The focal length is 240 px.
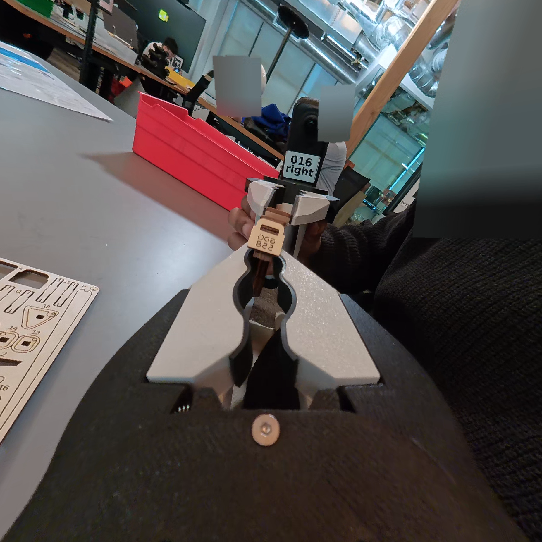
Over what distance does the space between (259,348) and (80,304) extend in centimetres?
15.9

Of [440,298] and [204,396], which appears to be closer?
[204,396]

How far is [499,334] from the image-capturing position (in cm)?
15.9

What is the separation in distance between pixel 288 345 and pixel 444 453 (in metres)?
0.042

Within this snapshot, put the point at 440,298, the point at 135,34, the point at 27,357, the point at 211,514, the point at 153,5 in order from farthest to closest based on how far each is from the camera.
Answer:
the point at 153,5 > the point at 135,34 > the point at 440,298 > the point at 27,357 > the point at 211,514

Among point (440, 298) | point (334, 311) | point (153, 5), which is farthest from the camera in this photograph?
point (153, 5)

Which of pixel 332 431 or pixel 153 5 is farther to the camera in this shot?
pixel 153 5

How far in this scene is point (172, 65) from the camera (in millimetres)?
3911

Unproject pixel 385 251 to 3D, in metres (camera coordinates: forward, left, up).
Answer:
(0.377, -0.182, 0.031)

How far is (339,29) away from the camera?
392.0cm

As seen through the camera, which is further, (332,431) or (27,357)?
(27,357)

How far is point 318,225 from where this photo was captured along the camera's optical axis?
225 millimetres

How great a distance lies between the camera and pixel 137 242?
263mm

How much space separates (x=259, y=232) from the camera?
11.8 cm

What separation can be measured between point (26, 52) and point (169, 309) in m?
0.926

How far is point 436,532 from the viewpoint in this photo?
3.9cm

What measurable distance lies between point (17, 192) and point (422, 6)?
4.566 metres

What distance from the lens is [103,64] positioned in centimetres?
207.3

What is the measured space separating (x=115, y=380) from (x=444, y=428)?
3.24 inches

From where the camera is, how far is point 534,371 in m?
0.138

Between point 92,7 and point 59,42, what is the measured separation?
1306mm

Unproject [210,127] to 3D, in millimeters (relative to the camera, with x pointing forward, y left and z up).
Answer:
(591, 154, 364)

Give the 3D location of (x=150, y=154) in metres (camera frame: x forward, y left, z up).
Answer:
(0.455, 0.235, 0.227)
